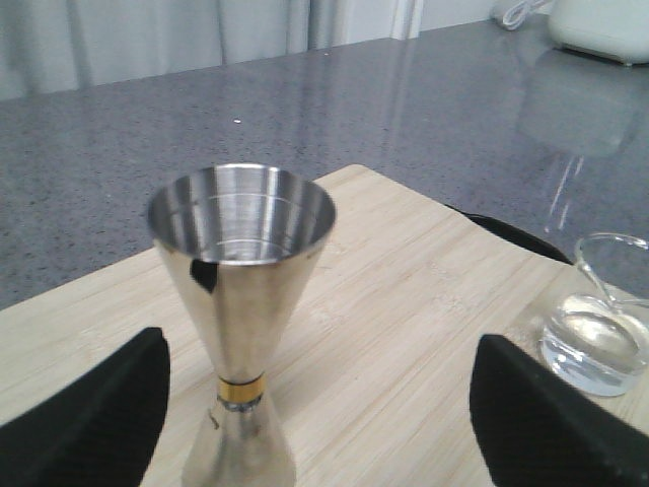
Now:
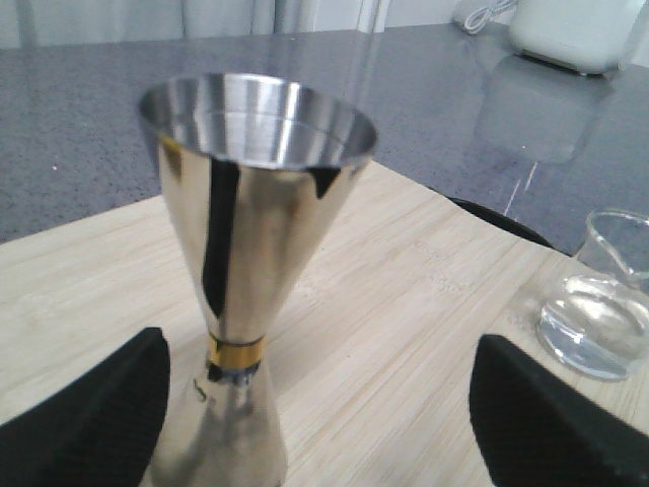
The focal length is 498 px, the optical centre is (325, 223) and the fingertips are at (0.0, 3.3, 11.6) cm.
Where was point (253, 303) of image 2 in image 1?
[248, 354]
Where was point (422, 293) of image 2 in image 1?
[430, 315]
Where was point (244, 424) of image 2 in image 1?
[252, 446]
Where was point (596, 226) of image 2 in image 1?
[588, 252]
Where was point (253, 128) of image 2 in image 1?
[242, 205]
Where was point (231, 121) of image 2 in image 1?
[223, 202]
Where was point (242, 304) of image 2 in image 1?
[238, 355]
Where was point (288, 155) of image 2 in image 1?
[272, 225]
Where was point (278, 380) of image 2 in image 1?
[291, 403]
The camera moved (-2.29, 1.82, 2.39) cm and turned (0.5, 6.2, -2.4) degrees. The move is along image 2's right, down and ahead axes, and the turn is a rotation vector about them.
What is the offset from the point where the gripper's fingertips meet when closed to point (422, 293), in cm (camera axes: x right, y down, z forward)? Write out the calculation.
Same point in image 1: (430, 315)
Lens distortion: small
Without the rotation = (430, 315) rotated by (-0.5, -6.2, 2.4) degrees = (371, 321)
Shift in x = 371 - 422 = -51 px
Pixels from centre = 371 - 325 = 46 px
Depth = (focal length · move right - pixels from centre · move ahead) / shift = (498 · (-2.29) - 46 · 2.39) / (-51) = (-1140.42 - 109.94) / (-51) = -1250.36 / (-51) = 24.5 cm
Right of the camera = (x - centre x) · depth / focal length = (422 - 325) · 24.5 / 498 = 4.8 cm
Down from the camera = (y - centre y) · depth / focal length = (293 - 223) · 24.5 / 498 = 3.4 cm
From the fingertips = (right, down, depth) - fingertips = (4.8, 3.4, 24.5) - (0.0, 3.3, 11.6) = (4.8, 0.1, 12.9) cm
Is that point where the fingertips would close? no
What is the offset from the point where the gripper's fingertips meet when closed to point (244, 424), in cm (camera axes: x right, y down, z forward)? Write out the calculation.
Same point in image 1: (252, 446)
Lens distortion: small
Without the rotation = (252, 446) rotated by (-0.5, -6.2, 2.4) degrees = (186, 452)
Shift in x = 186 - 244 = -58 px
Pixels from centre = 186 - 325 = -139 px
Depth = (focal length · move right - pixels from centre · move ahead) / shift = (498 · (-2.29) - (-139) · 2.39) / (-58) = (-1140.42 - (-332.21)) / (-58) = -808.21 / (-58) = 13.9 cm
Right of the camera = (x - centre x) · depth / focal length = (244 - 325) · 13.9 / 498 = -2.3 cm
Down from the camera = (y - centre y) · depth / focal length = (424 - 223) · 13.9 / 498 = 5.6 cm
From the fingertips = (right, down, depth) - fingertips = (-2.3, 5.6, 13.9) - (0.0, 3.3, 11.6) = (-2.3, 2.3, 2.3) cm
Is that point where the fingertips would close? no
